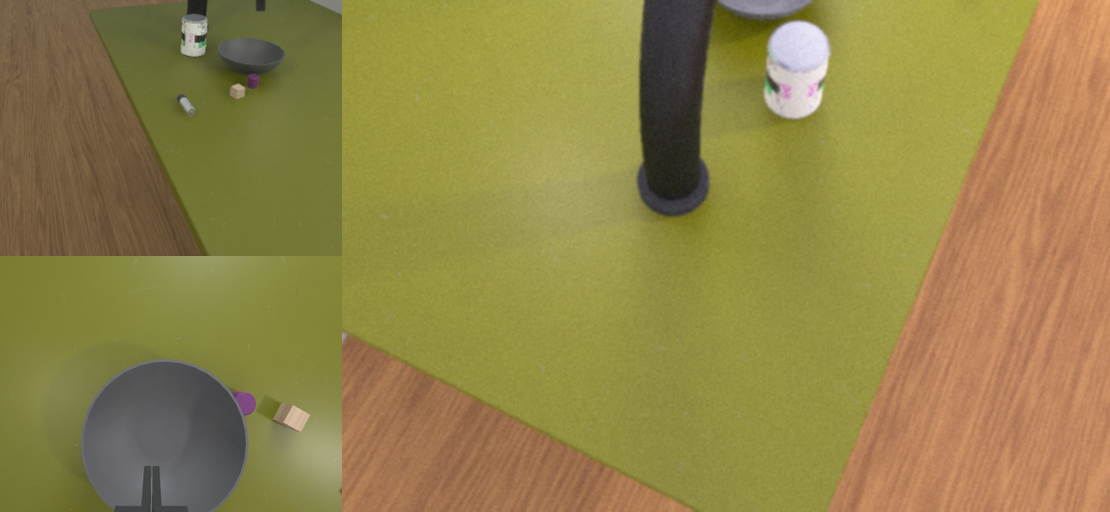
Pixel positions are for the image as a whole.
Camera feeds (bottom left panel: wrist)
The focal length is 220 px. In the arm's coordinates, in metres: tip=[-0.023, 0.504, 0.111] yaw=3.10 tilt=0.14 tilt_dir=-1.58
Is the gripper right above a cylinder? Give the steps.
Cylinder: at (245, 401)
Going straight down, the gripper lands at: (152, 427)
Offset right in the picture ≈ 0.114 m
Offset up in the picture ≈ 0.037 m
Picture right, in the arm's axes = (cos(yaw), sin(yaw)) = (cos(3.10), sin(3.10)) = (-0.999, 0.042)
Picture up, in the arm's axes = (-sin(yaw), cos(yaw)) = (-0.042, -0.999)
Move = offset right × picture right + offset up × picture up = 0.114 × (-0.999, 0.042) + 0.037 × (-0.042, -0.999) = (-0.115, -0.032) m
Target = tip + move = (-0.023, 0.504) + (-0.115, -0.032) = (-0.138, 0.472) m
Distance to move = √((-0.115)² + (-0.032)²) = 0.119 m
Lined up (within 0.02 m)? 0.119 ≥ 0.02, so no
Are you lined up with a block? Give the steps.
Block: at (291, 417)
Going straight down, the gripper lands at: (152, 427)
Offset right in the picture ≈ 0.173 m
Offset up in the picture ≈ 0.017 m
Picture right, in the arm's axes = (cos(yaw), sin(yaw)) = (cos(3.10), sin(3.10)) = (-0.999, 0.042)
Picture up, in the arm's axes = (-sin(yaw), cos(yaw)) = (-0.042, -0.999)
Move = offset right × picture right + offset up × picture up = 0.173 × (-0.999, 0.042) + 0.017 × (-0.042, -0.999) = (-0.174, -0.010) m
Target = tip + move = (-0.023, 0.504) + (-0.174, -0.010) = (-0.197, 0.494) m
Distance to move = √((-0.174)² + (-0.010)²) = 0.174 m
Lined up (within 0.02 m)? 0.174 ≥ 0.02, so no
